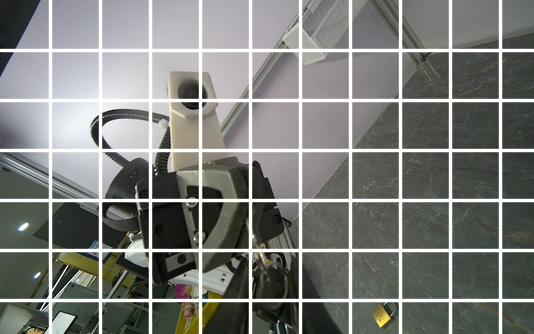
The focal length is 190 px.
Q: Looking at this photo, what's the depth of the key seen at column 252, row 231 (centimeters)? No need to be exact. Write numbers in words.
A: Nine centimetres.
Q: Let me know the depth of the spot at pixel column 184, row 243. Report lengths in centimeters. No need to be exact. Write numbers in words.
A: Thirteen centimetres.
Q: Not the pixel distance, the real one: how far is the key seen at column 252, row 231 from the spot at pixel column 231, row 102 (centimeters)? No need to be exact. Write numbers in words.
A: Fifty-seven centimetres.
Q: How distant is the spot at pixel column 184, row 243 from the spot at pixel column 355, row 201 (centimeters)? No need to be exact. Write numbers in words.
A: Forty-eight centimetres.
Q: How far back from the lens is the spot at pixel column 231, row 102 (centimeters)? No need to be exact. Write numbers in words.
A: Sixty centimetres.
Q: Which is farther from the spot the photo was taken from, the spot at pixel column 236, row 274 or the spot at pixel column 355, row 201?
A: The spot at pixel column 355, row 201.
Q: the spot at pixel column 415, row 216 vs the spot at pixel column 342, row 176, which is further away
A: The spot at pixel column 342, row 176.
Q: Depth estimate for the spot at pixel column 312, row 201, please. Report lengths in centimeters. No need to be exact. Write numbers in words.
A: Sixty-seven centimetres.
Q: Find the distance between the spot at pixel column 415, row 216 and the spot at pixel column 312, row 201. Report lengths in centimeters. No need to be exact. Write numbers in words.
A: Thirty-three centimetres.
